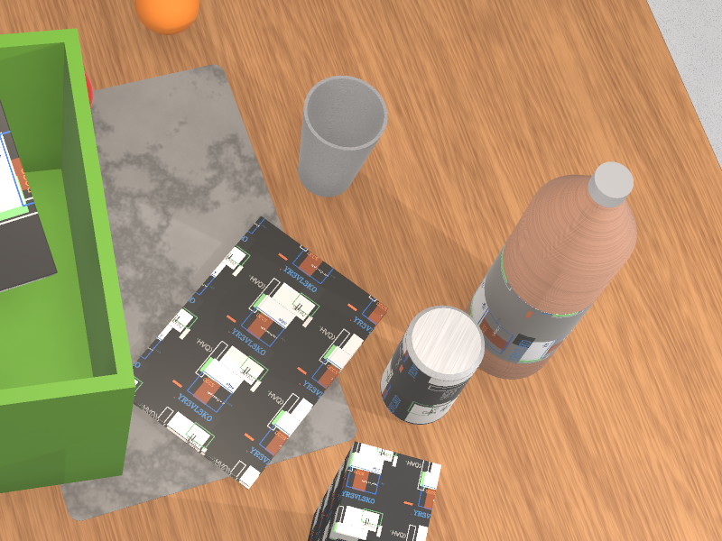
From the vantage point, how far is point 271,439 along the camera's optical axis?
4.626 ft

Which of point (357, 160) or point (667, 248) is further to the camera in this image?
point (667, 248)

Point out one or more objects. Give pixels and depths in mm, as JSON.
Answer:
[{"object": "can", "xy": [431, 364], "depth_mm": 1341}, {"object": "cup", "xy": [339, 123], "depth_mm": 1504}]

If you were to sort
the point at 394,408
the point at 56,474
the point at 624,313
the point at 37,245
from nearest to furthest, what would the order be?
the point at 37,245 < the point at 56,474 < the point at 394,408 < the point at 624,313

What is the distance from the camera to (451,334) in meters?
1.355

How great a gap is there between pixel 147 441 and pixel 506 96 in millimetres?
491

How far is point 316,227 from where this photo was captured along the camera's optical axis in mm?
1509

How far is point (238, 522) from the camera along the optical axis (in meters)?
1.387

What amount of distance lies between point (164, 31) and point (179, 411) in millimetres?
366

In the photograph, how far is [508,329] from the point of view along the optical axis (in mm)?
1394

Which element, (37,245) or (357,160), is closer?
(37,245)

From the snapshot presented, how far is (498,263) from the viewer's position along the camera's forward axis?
1.367 metres

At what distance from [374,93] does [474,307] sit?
20.6 cm

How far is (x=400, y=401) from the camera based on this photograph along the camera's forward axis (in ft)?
4.642

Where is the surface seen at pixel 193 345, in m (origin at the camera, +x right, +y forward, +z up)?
(-0.144, 1.432, -0.065)

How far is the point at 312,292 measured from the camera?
1.471 m

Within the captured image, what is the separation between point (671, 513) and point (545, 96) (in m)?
0.423

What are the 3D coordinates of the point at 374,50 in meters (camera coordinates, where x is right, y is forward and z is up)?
(0.013, 1.596, 0.211)
